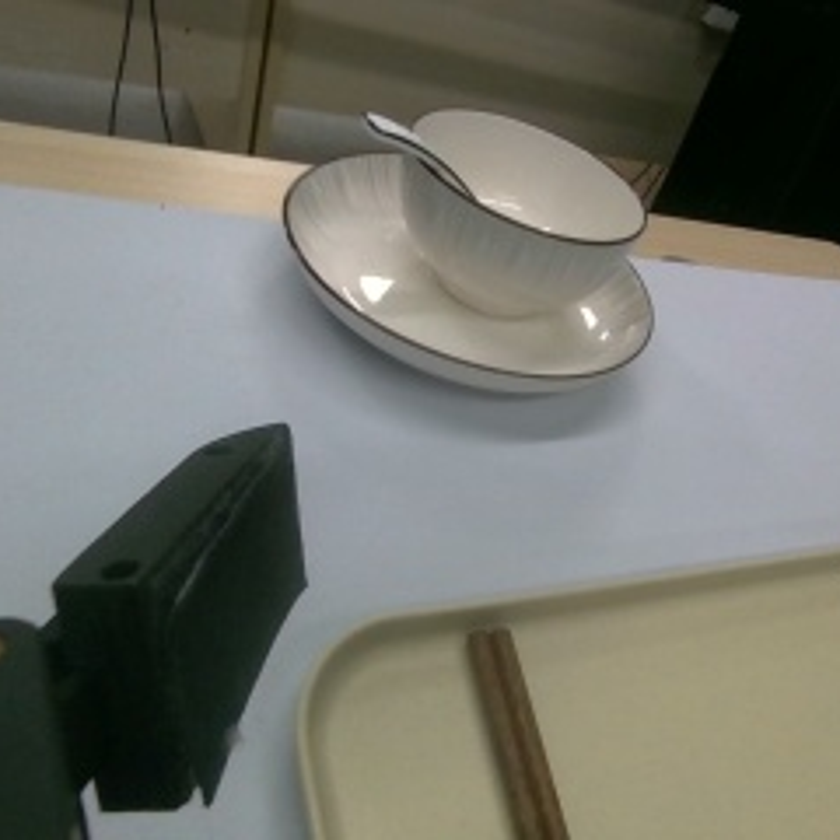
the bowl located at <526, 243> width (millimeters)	102
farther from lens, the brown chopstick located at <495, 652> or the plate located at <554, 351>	plate
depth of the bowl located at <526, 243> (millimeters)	305
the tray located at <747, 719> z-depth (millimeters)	251
